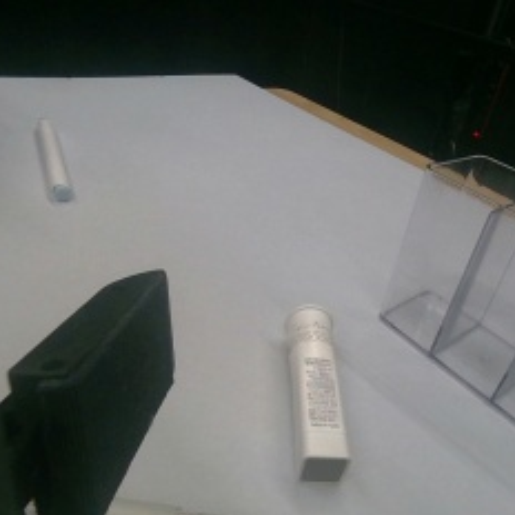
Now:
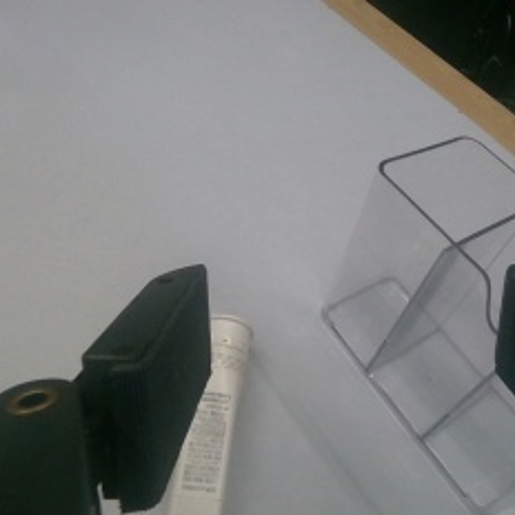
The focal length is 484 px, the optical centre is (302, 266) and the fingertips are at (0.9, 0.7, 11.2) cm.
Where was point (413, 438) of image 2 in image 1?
[483, 401]
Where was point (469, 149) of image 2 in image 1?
[485, 164]
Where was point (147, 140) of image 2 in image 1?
[200, 206]
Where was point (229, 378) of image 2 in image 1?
[327, 349]
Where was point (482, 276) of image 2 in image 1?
out of view
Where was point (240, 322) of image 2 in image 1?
[325, 312]
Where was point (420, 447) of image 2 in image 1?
[490, 407]
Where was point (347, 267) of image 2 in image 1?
[394, 282]
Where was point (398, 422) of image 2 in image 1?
[466, 391]
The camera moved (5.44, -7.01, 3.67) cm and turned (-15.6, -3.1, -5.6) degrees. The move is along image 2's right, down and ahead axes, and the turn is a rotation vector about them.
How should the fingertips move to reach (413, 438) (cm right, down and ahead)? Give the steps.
Match in image 1: (483, 401)
Lens distortion: small
Without the rotation = (483, 401) rotated by (15.6, 3.1, 5.6) degrees = (498, 285)
Disparity in y = 285 - 438 = -153 px
Pixels from centre = 285 - 266 = 19 px
Depth = (focal length * move down - pixels from centre * move ahead) / disparity = (484 * (-7.01) - 19 * 3.67) / (-153) = (-3392.84 - 69.73) / (-153) = -3462.57 / (-153) = 22.6 cm
Right of the camera = (x - centre x) * depth / focal length = (413 - 302) * 22.6 / 484 = 5.2 cm
Down from the camera = (y - centre y) * depth / focal length = (438 - 266) * 22.6 / 484 = 8.0 cm
From the fingertips = (right, down, depth) - fingertips = (5.2, 8.0, 22.6) - (0.9, 0.7, 11.2) = (4.3, 7.3, 11.4) cm
Would the fingertips close on that exact spot? no
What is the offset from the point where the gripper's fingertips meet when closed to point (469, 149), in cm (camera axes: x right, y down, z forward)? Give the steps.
Match in image 1: (485, 164)
Lens distortion: small
Without the rotation = (485, 164) rotated by (15.6, 3.1, 5.6) degrees = (553, 33)
Disparity in y = 33 - 149 = -116 px
Pixels from centre = 33 - 266 = -233 px
Depth = (focal length * move down - pixels from centre * move ahead) / disparity = (484 * (-7.01) - (-233) * 3.67) / (-116) = (-3392.84 - (-855.11)) / (-116) = -2537.73 / (-116) = 21.9 cm
Right of the camera = (x - centre x) * depth / focal length = (469 - 302) * 21.9 / 484 = 7.6 cm
Down from the camera = (y - centre y) * depth / focal length = (149 - 266) * 21.9 / 484 = -5.3 cm
From the fingertips = (right, down, depth) - fingertips = (7.6, -5.3, 21.9) - (0.9, 0.7, 11.2) = (6.7, -6.0, 10.7) cm
Would the fingertips close on that exact spot? no
